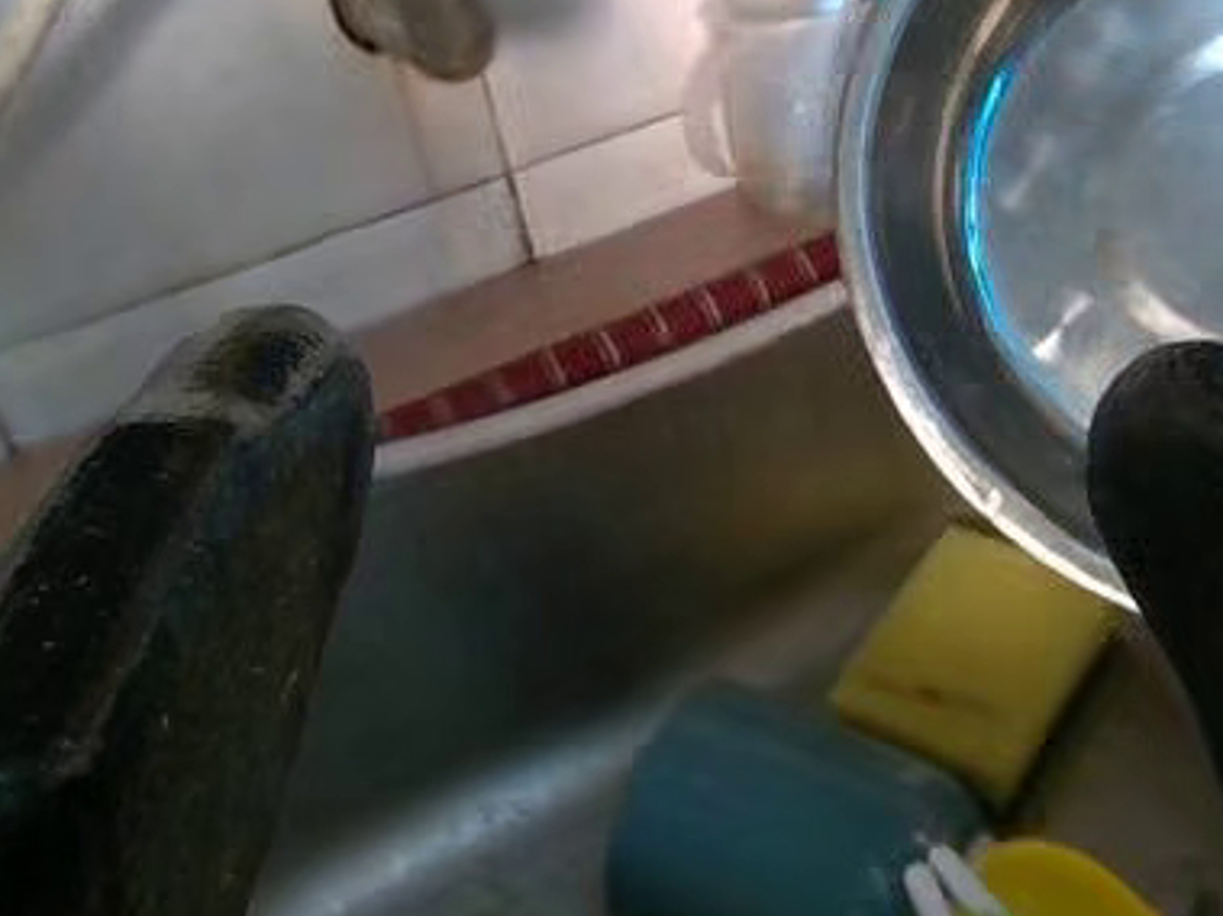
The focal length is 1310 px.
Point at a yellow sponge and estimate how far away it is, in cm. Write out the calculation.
Location: (976, 656)
Endpoints: (888, 607), (1061, 714)
Span in pixels = √((1061 - 888)² + (714 - 607)²) = 203 px
Physical span ≈ 6.7 cm
Depth = focal length · physical span / span in pixels = 1310 · 6.7 / 203 = 43.2 cm
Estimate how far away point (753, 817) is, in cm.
35.6
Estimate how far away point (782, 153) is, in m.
0.46
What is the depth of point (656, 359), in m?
0.42
